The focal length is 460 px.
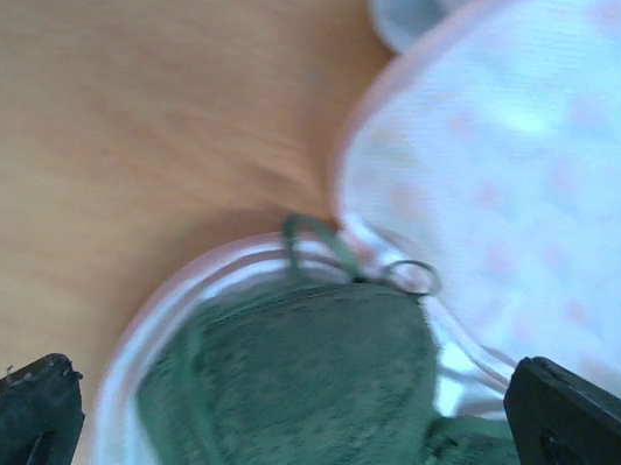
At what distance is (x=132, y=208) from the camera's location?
223mm

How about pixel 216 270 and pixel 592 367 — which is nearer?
pixel 216 270

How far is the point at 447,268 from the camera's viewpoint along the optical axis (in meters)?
0.276

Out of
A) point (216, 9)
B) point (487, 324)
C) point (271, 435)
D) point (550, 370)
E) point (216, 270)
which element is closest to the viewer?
point (550, 370)

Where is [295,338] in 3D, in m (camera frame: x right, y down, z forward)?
(-0.006, 0.045, 0.194)

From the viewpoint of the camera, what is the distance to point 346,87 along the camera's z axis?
267 millimetres

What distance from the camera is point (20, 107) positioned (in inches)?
8.24

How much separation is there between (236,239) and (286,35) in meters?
0.120

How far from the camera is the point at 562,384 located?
0.082m

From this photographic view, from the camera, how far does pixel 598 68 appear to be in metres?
0.236

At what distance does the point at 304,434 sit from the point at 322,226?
101mm

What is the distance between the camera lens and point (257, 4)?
0.827ft

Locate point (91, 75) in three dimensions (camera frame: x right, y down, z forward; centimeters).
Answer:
(-10.9, -7.9, 22.1)

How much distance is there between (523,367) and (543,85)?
19.3 centimetres

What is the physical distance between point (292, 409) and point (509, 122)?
186 mm

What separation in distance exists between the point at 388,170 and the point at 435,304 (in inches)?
3.37

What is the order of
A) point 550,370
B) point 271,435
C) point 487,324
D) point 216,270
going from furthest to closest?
point 487,324
point 216,270
point 271,435
point 550,370

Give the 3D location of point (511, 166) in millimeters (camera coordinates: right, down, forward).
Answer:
(115, -38, 263)

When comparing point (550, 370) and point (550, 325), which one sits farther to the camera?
point (550, 325)

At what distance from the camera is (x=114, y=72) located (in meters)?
0.225

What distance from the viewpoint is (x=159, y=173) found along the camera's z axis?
22.9 centimetres

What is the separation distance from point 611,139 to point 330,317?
200mm

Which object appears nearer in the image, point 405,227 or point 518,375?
point 518,375
